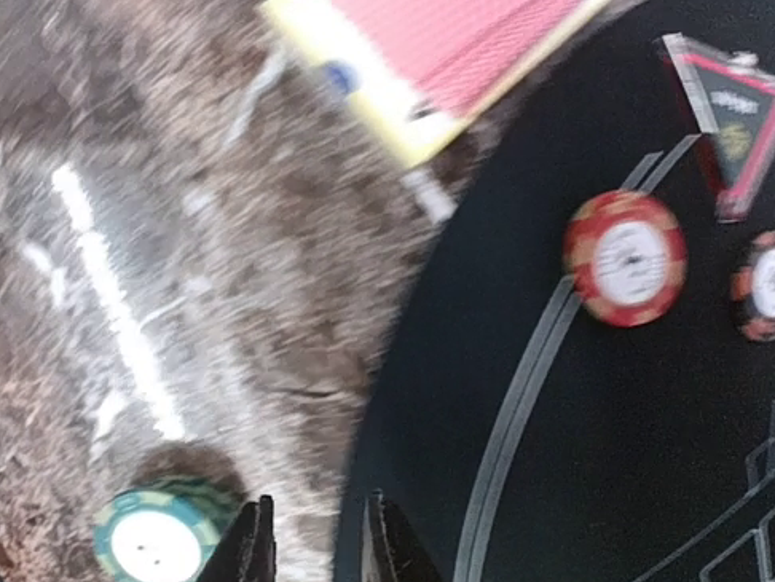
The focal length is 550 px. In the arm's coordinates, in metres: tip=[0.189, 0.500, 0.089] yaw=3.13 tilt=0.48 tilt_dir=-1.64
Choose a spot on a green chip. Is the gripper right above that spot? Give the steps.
Green chip: pixel (157, 533)
Spot straight below the gripper: (313, 422)
Offset right in the image ≈ -0.045 m
Offset up in the image ≈ -0.027 m
Image right, in the arm's axes = (cos(yaw), sin(yaw)) = (cos(3.13), sin(3.13)) = (-1.000, 0.012)
Image up, in the arm's axes = (-sin(yaw), cos(yaw)) = (-0.012, -1.000)
Move = offset right × image right + offset up × image up = -0.045 × (-1.000, 0.012) + (-0.027) × (-0.012, -1.000) = (0.045, 0.026) m
Target = tip + move = (0.189, 0.500) + (0.045, 0.026) = (0.234, 0.526) m
Length of the move = √(0.045² + 0.026²) = 0.052 m
Lined up (within 0.02 m)? 0.052 ≥ 0.02, so no
